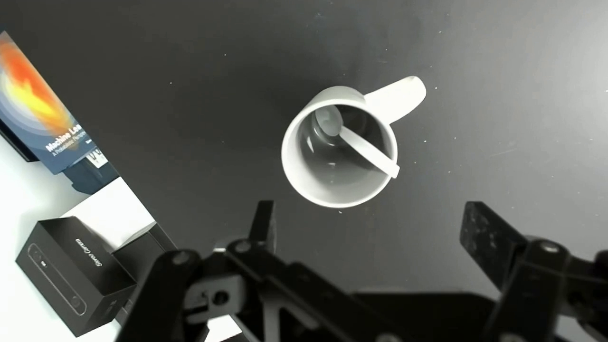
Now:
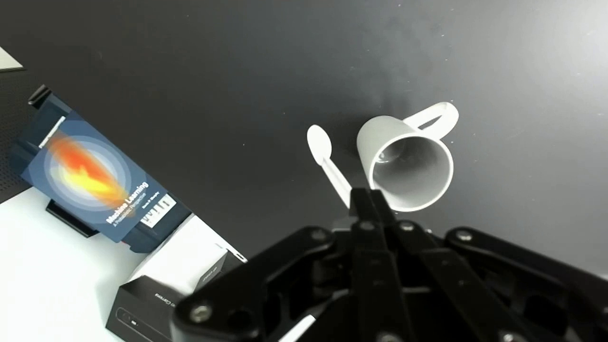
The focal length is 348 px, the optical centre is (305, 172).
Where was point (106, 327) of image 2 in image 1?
[16, 260]
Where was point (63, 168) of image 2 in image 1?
[7, 77]
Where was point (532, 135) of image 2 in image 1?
[527, 157]
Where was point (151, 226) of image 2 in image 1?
[97, 166]
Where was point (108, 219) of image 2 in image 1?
[48, 146]
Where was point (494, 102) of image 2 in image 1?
[489, 102]
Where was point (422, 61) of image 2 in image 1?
[408, 27]
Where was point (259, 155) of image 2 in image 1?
[187, 101]
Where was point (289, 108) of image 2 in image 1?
[232, 50]
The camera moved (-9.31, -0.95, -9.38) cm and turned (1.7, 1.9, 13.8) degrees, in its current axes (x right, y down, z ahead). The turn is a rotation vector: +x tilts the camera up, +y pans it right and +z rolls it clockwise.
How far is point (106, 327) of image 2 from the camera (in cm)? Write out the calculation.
In image 1: (16, 260)
Lens distortion: small
Without the rotation = (16, 260) rotated by (-1.7, -1.9, -13.8) degrees = (25, 344)
Parallax in x = 25 - 106 = -81 px
Pixels from centre = 25 - 305 = -280 px
Depth = (focal length · move right - pixels from centre · move ahead) / parallax = (348 · (-9.31) - (-280) · (-9.38)) / (-81) = (-3239.88 - 2626.4) / (-81) = -5866.28 / (-81) = 72.4 cm
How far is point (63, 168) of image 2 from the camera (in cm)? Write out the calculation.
In image 1: (7, 77)
Lens distortion: small
Without the rotation = (7, 77) rotated by (-1.7, -1.9, -13.8) degrees = (-25, 162)
Parallax in x = -25 - 63 = -88 px
Pixels from centre = -25 - 305 = -330 px
Depth = (focal length · move right - pixels from centre · move ahead) / parallax = (348 · (-9.31) - (-330) · (-9.38)) / (-88) = (-3239.88 - 3095.4) / (-88) = -6335.28 / (-88) = 72.0 cm
